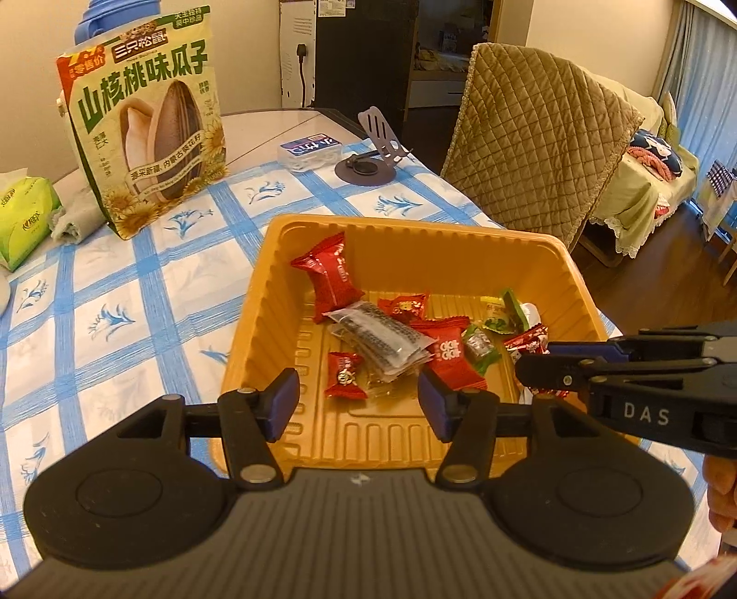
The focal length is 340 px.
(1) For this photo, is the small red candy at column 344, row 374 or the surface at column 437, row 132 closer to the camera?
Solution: the small red candy at column 344, row 374
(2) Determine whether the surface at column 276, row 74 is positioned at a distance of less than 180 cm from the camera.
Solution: yes
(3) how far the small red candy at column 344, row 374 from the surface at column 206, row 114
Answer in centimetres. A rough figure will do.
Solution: 36 cm
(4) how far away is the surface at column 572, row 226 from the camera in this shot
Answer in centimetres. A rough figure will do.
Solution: 66 cm
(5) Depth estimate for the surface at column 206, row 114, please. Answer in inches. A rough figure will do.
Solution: 15 in
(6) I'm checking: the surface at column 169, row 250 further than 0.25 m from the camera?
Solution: yes
